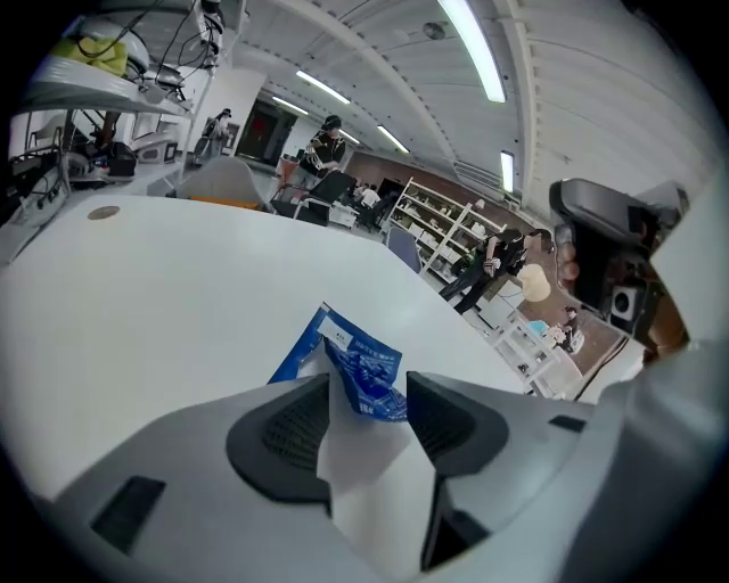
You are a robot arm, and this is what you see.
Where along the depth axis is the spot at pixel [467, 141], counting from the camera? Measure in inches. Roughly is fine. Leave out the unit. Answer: 97
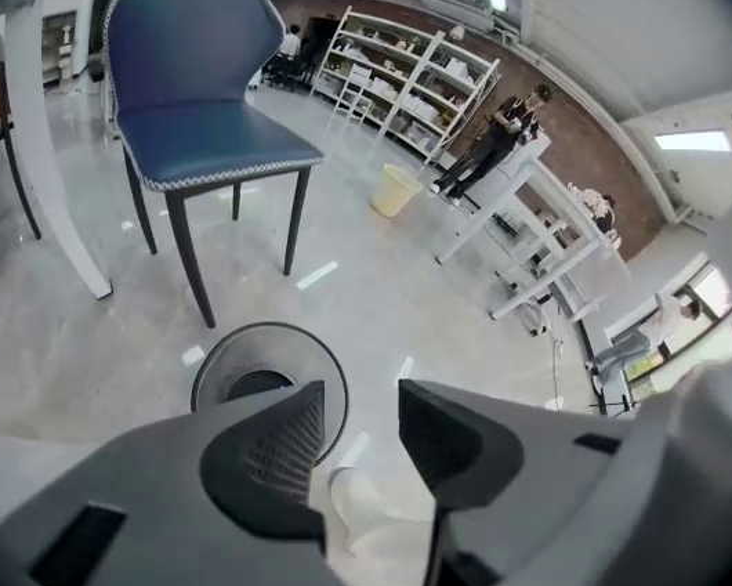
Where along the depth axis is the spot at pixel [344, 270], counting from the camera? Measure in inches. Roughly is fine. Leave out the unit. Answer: 34
